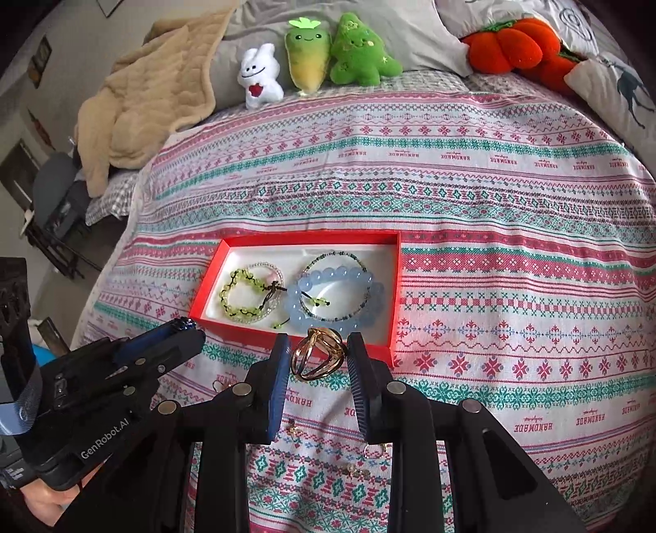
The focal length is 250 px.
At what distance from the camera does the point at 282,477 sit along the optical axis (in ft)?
0.526

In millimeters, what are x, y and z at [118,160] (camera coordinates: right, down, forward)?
(-880, -506, 740)

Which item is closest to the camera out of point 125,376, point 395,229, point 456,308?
point 125,376

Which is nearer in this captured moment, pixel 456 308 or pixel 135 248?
pixel 456 308

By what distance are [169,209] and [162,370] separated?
0.407m

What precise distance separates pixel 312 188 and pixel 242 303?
16.7cm

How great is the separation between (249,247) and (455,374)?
0.744 ft

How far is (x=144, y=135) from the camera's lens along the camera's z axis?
674mm

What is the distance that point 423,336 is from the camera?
0.198 meters

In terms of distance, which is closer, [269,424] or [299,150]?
[269,424]

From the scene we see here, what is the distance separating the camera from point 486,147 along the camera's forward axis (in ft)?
0.842

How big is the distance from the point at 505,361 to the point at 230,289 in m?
0.257

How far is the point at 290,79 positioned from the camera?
51.0cm

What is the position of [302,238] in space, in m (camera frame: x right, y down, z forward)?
(-0.017, -0.034, 0.226)

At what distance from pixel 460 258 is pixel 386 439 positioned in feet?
0.657

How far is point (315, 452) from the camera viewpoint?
17.5cm

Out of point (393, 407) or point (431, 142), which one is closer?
point (393, 407)

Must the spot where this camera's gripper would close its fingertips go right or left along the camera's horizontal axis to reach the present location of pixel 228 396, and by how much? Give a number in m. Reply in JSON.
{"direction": "left", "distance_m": 0.033}

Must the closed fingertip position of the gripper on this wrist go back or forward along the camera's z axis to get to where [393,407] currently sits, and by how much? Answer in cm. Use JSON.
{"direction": "back", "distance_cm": 5.8}

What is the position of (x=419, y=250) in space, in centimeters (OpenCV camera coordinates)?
(9.8, -2.6, 23.7)

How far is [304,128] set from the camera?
14.85 inches

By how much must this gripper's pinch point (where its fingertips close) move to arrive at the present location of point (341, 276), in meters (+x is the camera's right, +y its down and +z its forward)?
(0.015, -0.037, 0.077)

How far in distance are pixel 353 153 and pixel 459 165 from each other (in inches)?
5.78

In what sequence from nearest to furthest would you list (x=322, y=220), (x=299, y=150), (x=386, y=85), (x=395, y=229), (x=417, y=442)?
1. (x=417, y=442)
2. (x=395, y=229)
3. (x=322, y=220)
4. (x=299, y=150)
5. (x=386, y=85)

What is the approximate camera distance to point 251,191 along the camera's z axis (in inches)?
13.71

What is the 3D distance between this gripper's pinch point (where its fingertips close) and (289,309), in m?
0.078

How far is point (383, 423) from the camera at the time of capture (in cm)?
6.6
